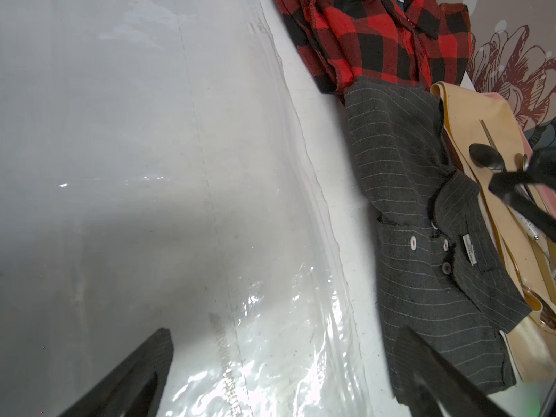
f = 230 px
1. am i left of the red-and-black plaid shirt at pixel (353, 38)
yes
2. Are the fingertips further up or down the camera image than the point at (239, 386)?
up
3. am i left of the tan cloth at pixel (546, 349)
yes
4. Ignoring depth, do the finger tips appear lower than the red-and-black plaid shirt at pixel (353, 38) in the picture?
yes
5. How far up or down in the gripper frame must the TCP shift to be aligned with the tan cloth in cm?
down: 19.3 cm
